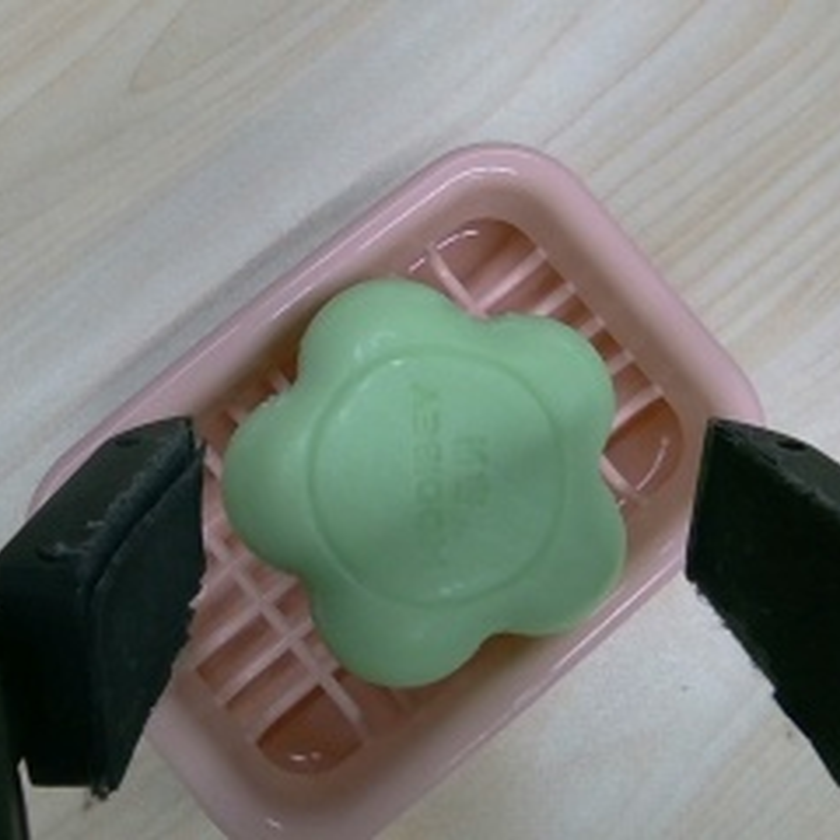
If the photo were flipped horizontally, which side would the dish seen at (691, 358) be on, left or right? Left.
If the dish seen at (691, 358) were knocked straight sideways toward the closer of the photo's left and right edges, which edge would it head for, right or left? Right.
